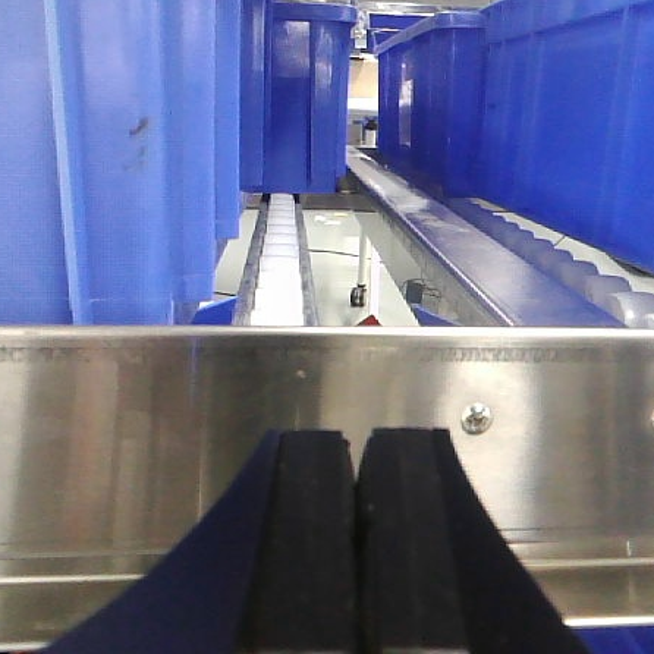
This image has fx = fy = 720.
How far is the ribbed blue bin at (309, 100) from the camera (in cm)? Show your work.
Real size: about 18.6 cm
Edge pixels: (305, 192), (315, 3)
Size in pixels = sqrt((315 - 305)^2 + (192 - 3)^2) = 189 px
Distance from the camera = focal length * real size / size in pixels = 720 * 18.6 / 189 = 70.9 cm
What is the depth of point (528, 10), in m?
0.535
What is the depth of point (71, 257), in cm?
21.7
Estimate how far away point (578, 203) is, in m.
0.434
